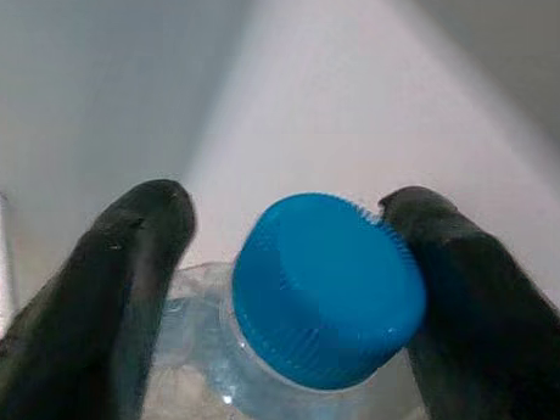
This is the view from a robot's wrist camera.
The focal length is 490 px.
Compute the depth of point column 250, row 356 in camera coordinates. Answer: About 0.088 meters from the camera.
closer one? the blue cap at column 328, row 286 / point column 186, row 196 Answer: It looks like the blue cap at column 328, row 286 is nearer.
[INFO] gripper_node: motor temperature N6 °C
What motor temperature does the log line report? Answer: N6 °C
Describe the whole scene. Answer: Two dark gripper fingers reach in from the lower left and lower right, on either side of a clear plastic bottle with a blue screw cap. The background is a plain pale surface with greyer areas toward the upper corners.
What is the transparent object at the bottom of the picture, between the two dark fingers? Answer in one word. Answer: Bottle
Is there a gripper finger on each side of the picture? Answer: Yes, one on each side.
